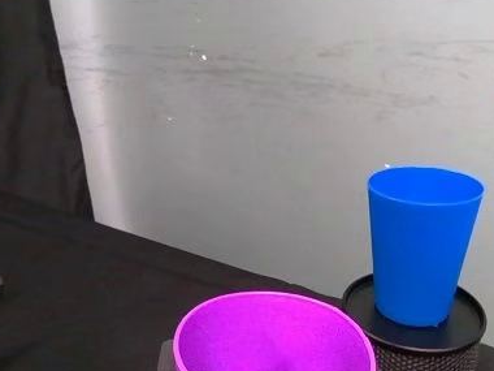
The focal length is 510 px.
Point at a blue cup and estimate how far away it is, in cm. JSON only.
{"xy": [424, 208], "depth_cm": 26.2}
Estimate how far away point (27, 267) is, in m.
0.575
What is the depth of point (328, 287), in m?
0.856
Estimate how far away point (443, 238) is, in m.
0.269
